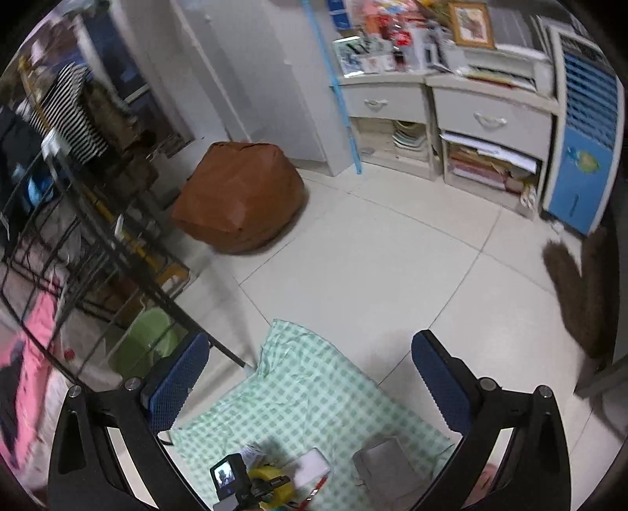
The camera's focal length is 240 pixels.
Is it the case that the floor at (373, 256) lies farther from the camera than pixel (315, 202)? no
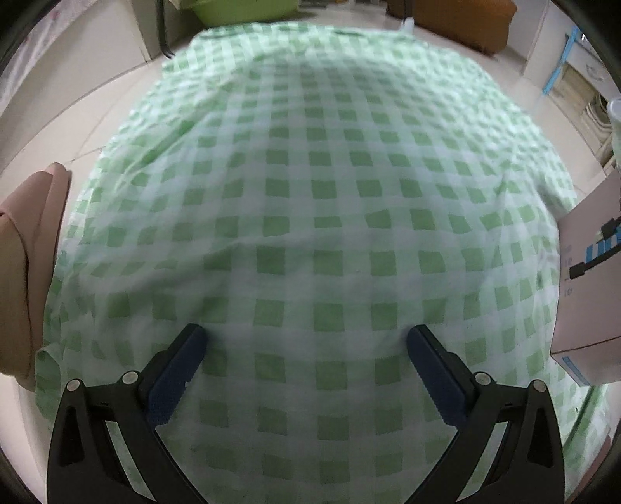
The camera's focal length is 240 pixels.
Is it the case that pixel (255, 84) lies farther from the camera than pixel (307, 156)? yes
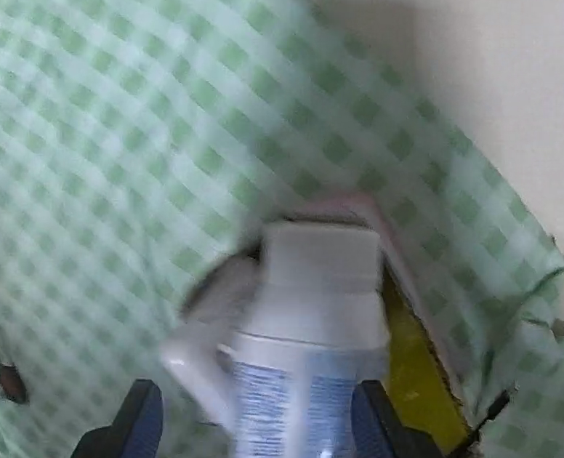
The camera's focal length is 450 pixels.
Is it the case that pixel (549, 150) lies farther from the camera than the white bottle at (301, 418)? yes
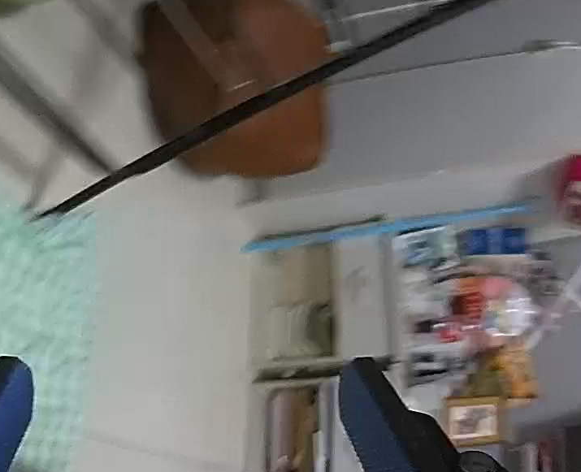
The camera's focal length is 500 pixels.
Is it the case that the brown cushion at (235, 80) lies farther from the camera than pixel (276, 316)? no
